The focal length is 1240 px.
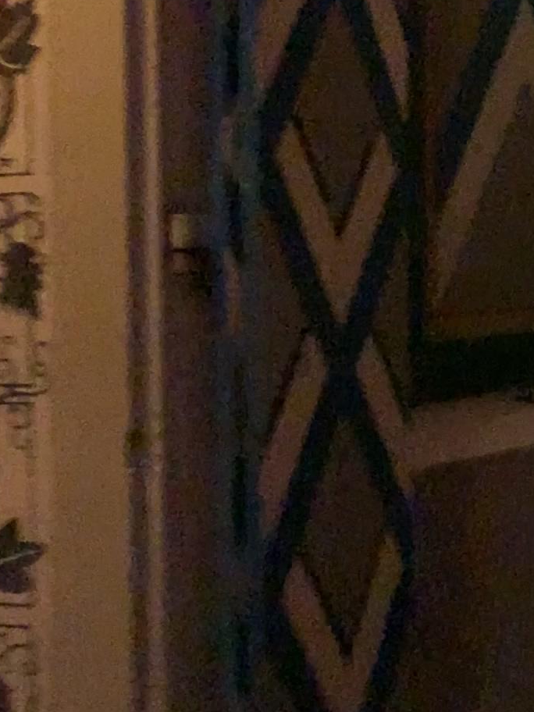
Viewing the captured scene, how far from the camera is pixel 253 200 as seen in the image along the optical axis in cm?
165

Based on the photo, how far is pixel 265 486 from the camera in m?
1.69

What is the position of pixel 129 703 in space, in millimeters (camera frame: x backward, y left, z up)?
(-1726, 186, -470)

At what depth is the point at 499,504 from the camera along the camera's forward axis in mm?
2380

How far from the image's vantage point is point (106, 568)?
1731 mm

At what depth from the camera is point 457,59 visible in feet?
7.18

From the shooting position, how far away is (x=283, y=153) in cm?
168

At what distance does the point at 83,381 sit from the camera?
5.66 feet

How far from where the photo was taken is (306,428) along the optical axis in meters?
1.74

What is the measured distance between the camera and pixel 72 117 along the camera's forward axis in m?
1.70
